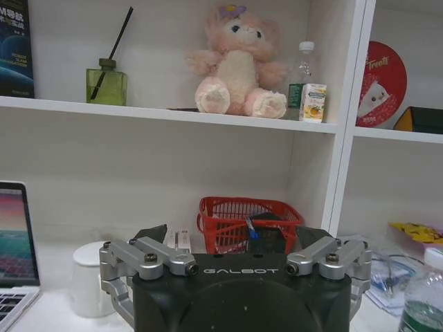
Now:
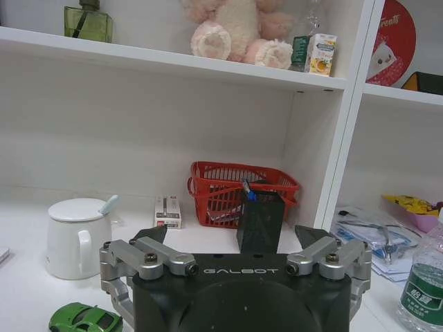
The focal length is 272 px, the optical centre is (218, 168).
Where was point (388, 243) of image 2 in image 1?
[390, 276]
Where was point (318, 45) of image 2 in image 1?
[309, 93]
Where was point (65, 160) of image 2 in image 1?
[86, 199]
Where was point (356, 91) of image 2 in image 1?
[347, 134]
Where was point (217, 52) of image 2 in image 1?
[217, 106]
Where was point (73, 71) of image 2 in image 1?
[93, 121]
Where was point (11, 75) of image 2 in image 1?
[41, 127]
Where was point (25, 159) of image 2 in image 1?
[51, 200]
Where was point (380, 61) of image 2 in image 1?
[373, 99]
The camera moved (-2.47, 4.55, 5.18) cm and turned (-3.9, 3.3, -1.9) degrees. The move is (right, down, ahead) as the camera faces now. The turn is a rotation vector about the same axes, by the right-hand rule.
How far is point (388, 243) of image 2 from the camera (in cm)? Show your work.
Same point in image 1: (390, 276)
Lens distortion: small
With the camera's turn undone = (390, 276) rotated by (3.9, -3.3, 1.9) degrees = (362, 257)
Disparity in x = 362 − 388 = -26 px
Pixels from centre = 362 − 218 = 144 px
Depth = (focal length × move right − pixels from centre × move ahead) ÷ disparity = (272 × (-2.47) − 144 × 5.18) ÷ (-26) = (-671.84 − 745.92) ÷ (-26) = -1417.76 ÷ (-26) = 54.5 cm
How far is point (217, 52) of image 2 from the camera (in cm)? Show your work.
Same point in image 1: (217, 106)
Lens distortion: small
With the camera's turn undone = (217, 106) rotated by (3.9, -3.3, 1.9) degrees = (204, 86)
Disparity in y = 86 − 52 = 34 px
Pixels from centre = 86 − 168 = -82 px
Depth = (focal length × move down − pixels from centre × move ahead) ÷ disparity = (272 × 4.55 − (-82) × 5.18) ÷ 34 = (1237.6 − (-424.76)) ÷ 34 = 1662.36 ÷ 34 = 48.9 cm
